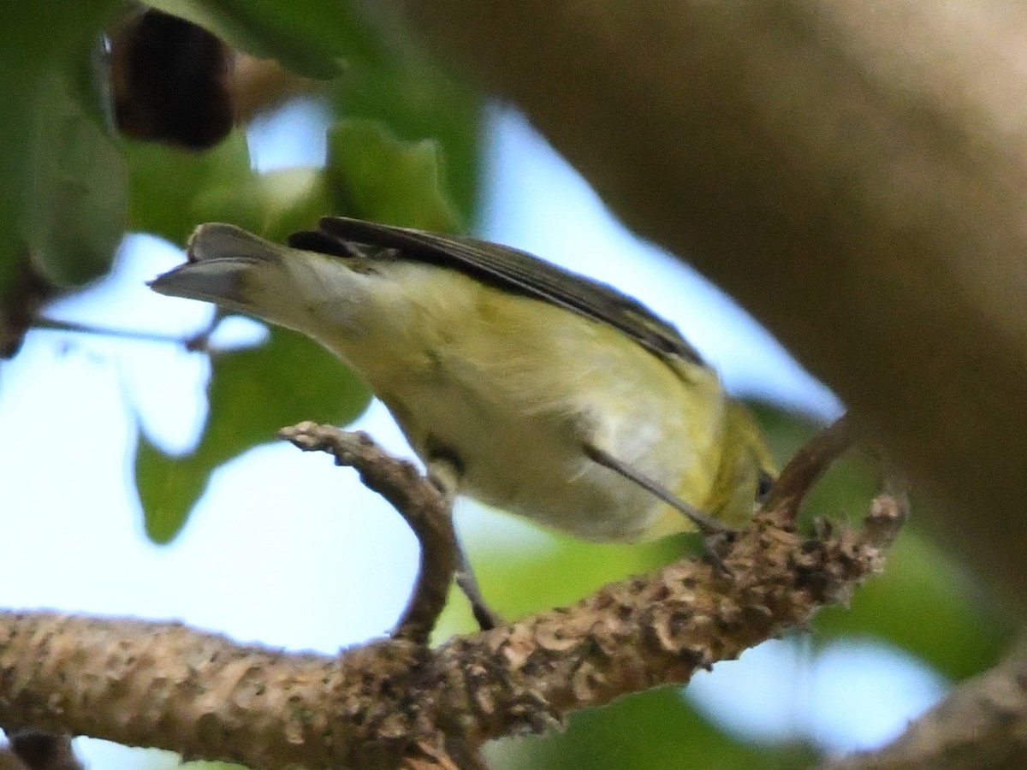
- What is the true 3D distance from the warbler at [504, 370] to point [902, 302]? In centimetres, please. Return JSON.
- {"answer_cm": 14.4}
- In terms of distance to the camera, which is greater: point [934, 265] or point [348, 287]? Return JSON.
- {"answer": "point [348, 287]"}
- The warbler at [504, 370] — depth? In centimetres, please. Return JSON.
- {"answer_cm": 27.0}
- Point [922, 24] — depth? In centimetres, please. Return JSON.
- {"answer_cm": 13.0}
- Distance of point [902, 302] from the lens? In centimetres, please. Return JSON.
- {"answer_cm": 12.9}
